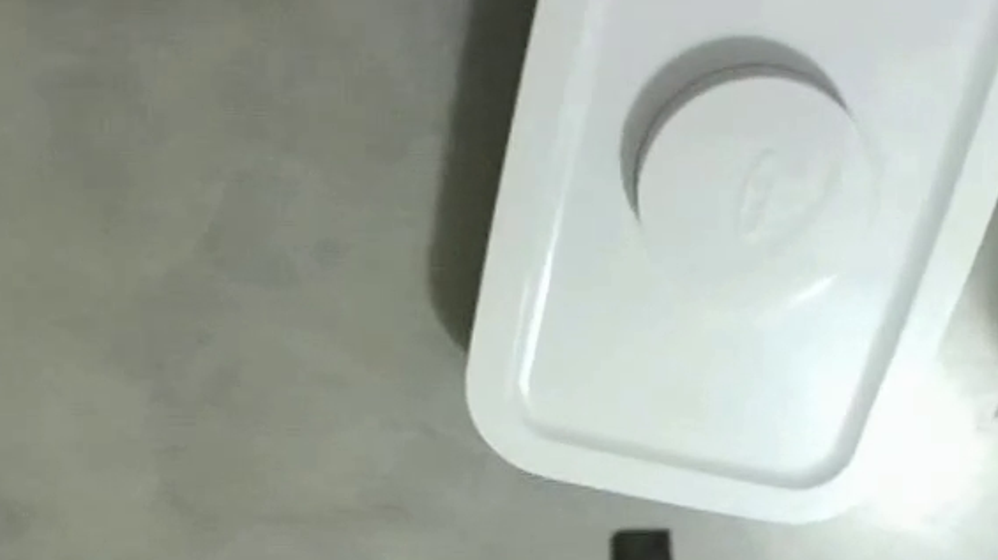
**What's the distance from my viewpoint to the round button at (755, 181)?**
12.2 inches.

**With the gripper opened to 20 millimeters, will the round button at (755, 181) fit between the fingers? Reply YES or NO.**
NO.

